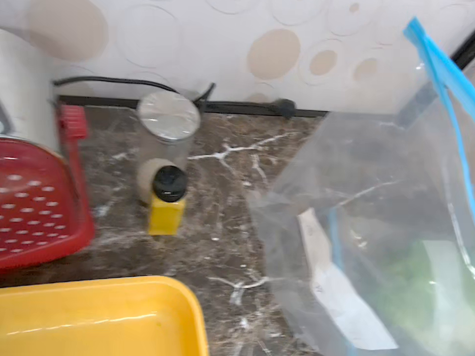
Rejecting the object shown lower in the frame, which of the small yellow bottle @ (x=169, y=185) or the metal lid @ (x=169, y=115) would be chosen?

The metal lid.

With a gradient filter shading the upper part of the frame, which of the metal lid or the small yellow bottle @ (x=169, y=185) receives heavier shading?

The metal lid.

